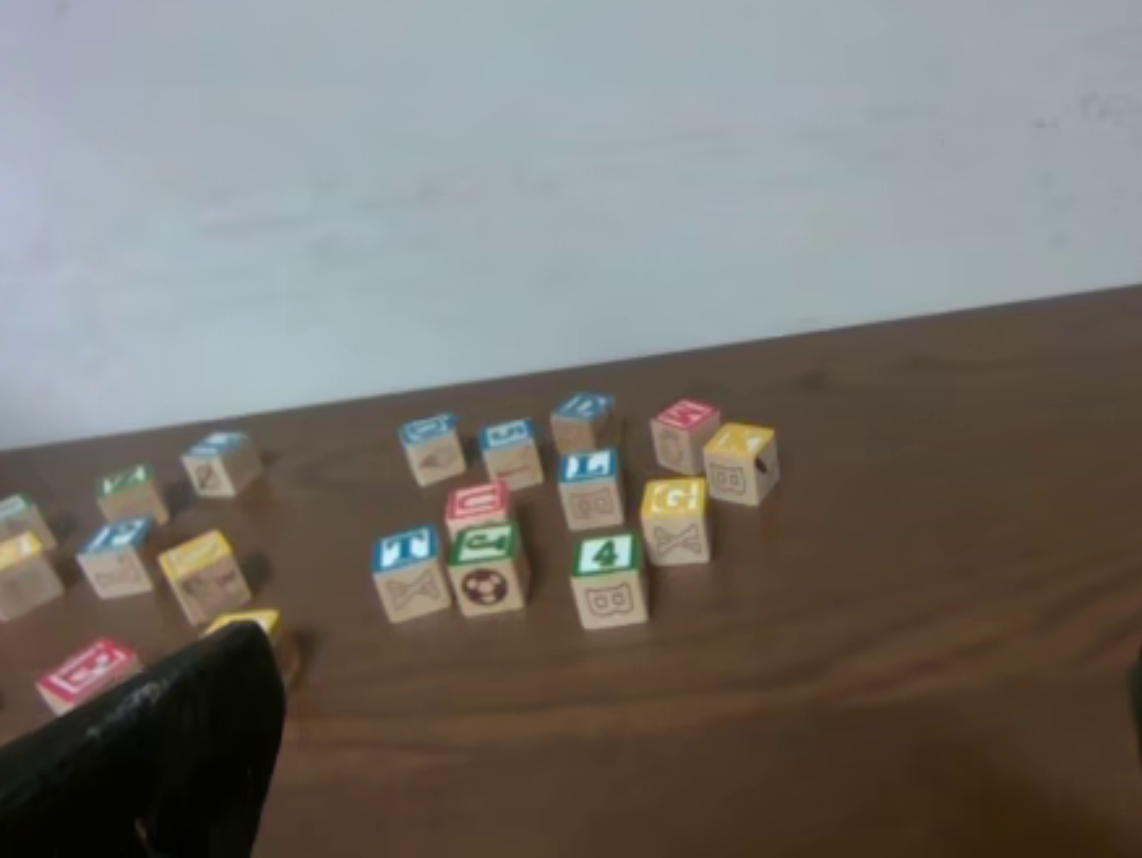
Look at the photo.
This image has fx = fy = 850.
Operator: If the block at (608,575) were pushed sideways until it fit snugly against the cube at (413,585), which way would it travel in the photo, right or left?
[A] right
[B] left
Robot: B
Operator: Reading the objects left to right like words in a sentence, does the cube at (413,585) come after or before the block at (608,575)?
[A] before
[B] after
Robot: A
